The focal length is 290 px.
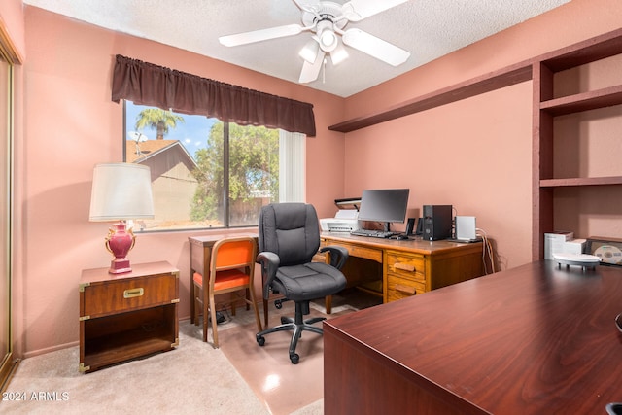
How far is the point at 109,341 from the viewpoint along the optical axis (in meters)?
2.18

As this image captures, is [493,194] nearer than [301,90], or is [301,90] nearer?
[493,194]

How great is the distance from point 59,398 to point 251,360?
107 cm

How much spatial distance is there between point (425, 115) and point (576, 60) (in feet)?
3.81

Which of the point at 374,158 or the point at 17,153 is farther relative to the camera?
the point at 374,158

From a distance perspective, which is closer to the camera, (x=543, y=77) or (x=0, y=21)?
(x=0, y=21)

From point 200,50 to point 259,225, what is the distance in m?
1.76

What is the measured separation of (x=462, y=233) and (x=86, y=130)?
313cm

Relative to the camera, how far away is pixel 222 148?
3.01m

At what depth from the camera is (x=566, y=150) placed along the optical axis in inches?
79.9

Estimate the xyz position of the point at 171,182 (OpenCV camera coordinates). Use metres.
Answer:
(-1.32, -0.24, 2.75)

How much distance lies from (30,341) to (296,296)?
1964mm

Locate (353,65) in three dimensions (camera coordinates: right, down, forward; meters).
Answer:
(0.43, -1.43, 2.92)

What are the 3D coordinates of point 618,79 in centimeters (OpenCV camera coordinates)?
(191, -80, 180)

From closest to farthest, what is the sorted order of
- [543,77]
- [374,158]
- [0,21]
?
[0,21] < [543,77] < [374,158]

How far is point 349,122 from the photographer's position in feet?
11.2

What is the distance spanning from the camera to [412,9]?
2.06 m

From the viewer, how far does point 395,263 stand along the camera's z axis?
225cm

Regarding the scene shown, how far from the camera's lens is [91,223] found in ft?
7.55

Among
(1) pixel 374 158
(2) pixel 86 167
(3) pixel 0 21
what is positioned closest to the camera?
(3) pixel 0 21

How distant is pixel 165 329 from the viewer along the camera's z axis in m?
2.34

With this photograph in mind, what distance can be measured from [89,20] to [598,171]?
3804 millimetres

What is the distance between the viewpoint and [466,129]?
257 cm
